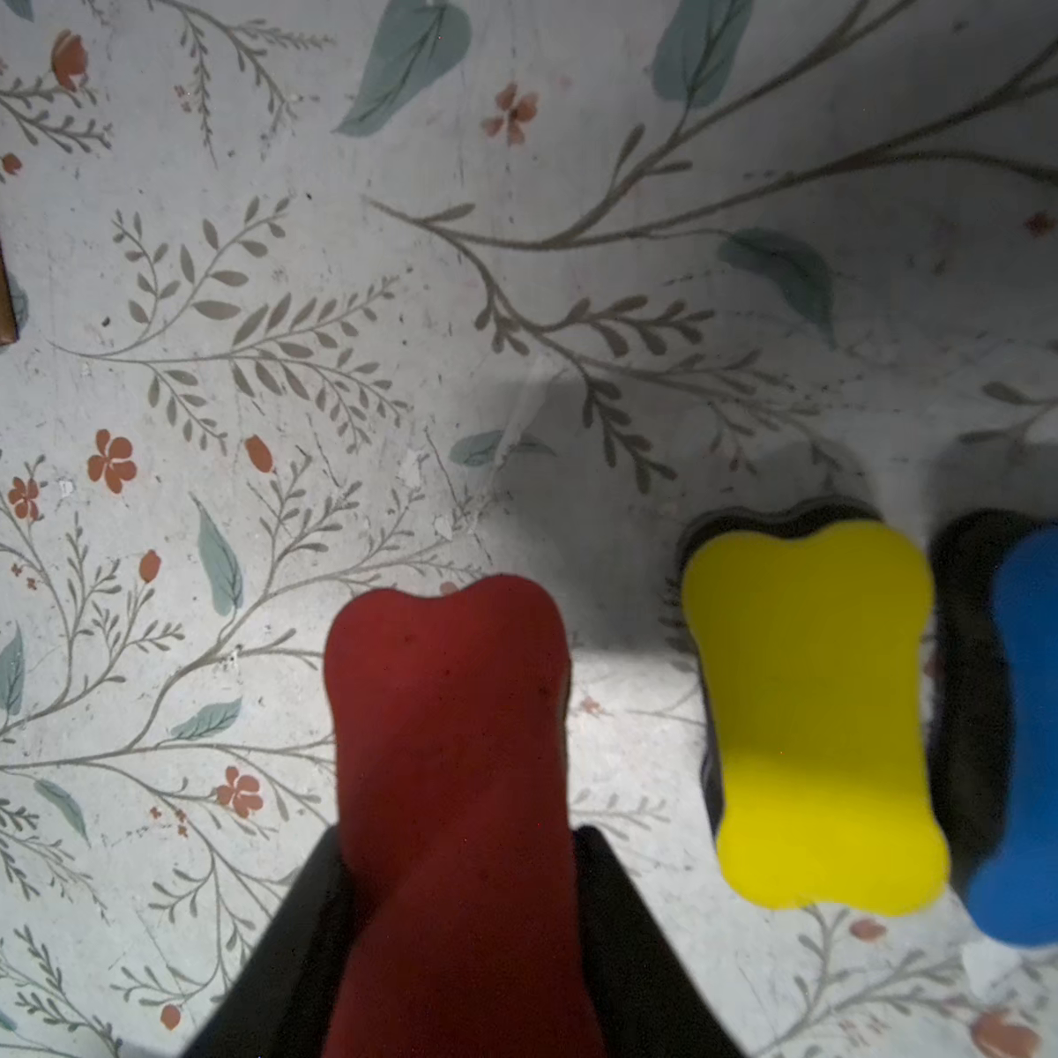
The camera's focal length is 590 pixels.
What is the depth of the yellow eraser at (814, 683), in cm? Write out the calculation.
True size ~ 6.7 cm
Endpoints: (801, 538), (836, 902)
Size in pixels = sqrt((836 - 801)**2 + (902 - 538)**2) = 366 px
Depth = focal length * true size / size in pixels = 590 * 6.7 / 366 = 10.8 cm
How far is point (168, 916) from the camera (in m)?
0.19
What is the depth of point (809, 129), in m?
0.11
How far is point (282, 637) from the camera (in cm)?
16.2
